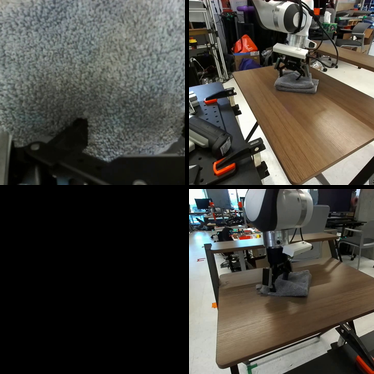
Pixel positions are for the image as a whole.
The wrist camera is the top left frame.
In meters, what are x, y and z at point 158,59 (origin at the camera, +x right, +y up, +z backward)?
(0.048, 0.024, -0.137)

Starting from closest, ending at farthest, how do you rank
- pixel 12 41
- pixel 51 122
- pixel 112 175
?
pixel 112 175, pixel 12 41, pixel 51 122

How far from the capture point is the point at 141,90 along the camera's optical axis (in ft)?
0.466

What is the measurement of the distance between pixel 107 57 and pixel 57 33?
38 millimetres

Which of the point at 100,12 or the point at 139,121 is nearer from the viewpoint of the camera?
the point at 100,12

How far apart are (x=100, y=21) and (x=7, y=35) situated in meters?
0.062

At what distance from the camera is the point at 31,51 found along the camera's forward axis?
0.129 m

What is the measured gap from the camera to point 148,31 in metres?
0.131

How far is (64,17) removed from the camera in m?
0.126

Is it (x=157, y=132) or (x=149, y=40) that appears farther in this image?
(x=157, y=132)

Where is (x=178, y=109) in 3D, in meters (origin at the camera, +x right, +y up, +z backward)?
(0.070, -0.014, -0.152)

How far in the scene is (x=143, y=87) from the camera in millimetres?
142

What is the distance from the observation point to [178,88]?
0.486 feet

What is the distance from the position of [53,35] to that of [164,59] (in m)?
0.082

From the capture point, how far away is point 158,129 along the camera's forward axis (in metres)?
0.155

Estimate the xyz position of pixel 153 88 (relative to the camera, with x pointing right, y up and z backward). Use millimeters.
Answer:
(47, 3, -143)

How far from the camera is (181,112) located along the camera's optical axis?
152 mm

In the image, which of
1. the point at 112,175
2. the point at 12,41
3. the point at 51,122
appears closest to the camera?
the point at 112,175

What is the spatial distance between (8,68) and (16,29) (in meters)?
0.027

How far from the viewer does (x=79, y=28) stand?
0.129 m

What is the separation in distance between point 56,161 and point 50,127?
59 mm

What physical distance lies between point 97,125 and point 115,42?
66mm

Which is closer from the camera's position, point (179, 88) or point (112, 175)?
point (112, 175)
